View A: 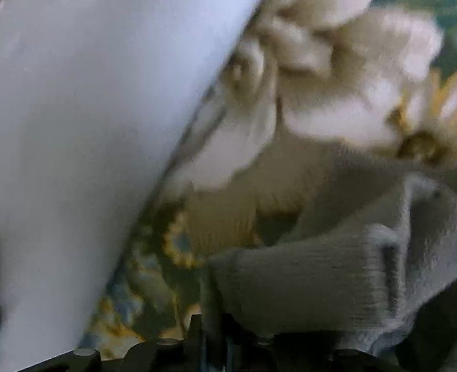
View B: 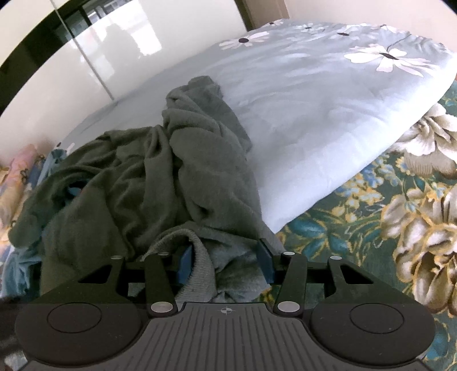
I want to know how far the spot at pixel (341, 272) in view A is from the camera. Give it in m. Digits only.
0.083
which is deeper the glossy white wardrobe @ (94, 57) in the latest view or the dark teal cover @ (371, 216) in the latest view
glossy white wardrobe
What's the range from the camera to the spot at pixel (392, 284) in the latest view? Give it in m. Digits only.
0.150
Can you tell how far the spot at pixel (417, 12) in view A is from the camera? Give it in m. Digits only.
0.187
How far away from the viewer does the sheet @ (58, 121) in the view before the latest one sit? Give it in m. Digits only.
0.249
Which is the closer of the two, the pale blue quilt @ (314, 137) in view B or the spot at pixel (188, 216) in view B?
spot at pixel (188, 216) in view B
